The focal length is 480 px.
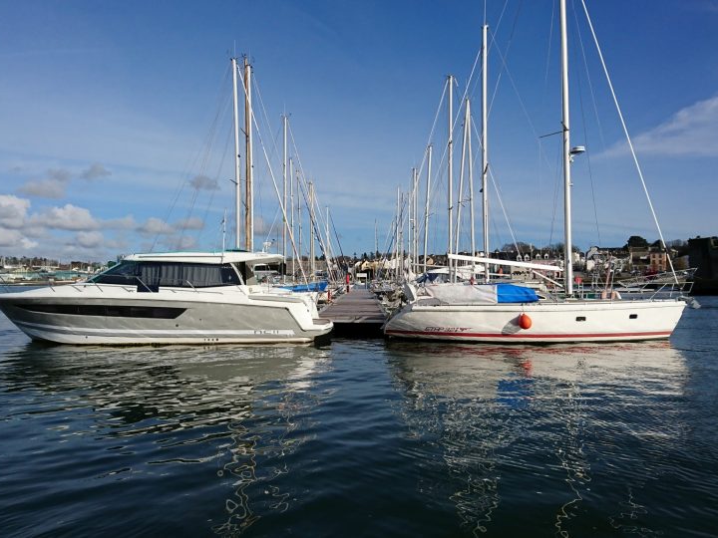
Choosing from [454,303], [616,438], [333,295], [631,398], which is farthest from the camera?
[333,295]

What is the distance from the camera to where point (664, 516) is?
455 cm

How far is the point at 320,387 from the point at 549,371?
6066mm

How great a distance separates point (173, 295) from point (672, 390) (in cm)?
1389

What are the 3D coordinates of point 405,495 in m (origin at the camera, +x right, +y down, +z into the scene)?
(0.48, 2.37, 4.95)

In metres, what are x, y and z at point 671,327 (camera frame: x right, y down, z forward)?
(11.33, 2.13, 17.22)

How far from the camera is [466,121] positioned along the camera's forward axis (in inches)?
1087

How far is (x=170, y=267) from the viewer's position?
16342 millimetres

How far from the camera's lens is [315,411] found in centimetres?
832

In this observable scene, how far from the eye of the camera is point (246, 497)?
16.0 feet

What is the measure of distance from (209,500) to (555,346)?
46.3ft

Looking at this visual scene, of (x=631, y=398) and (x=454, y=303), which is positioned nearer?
(x=631, y=398)

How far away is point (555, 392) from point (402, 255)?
132ft

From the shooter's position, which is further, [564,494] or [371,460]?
[371,460]

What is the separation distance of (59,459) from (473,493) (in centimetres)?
508

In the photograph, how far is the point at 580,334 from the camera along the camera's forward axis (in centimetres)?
1650

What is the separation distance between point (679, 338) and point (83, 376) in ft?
70.9

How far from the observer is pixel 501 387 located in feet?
33.9

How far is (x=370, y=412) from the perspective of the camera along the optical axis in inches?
328

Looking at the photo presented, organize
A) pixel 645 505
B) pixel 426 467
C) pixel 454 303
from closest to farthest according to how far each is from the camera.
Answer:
pixel 645 505 < pixel 426 467 < pixel 454 303

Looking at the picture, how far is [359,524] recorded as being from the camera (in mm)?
4358

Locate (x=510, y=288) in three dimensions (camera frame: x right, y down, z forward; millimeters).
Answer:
(5359, 700, 16860)

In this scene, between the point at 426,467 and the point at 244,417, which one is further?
the point at 244,417
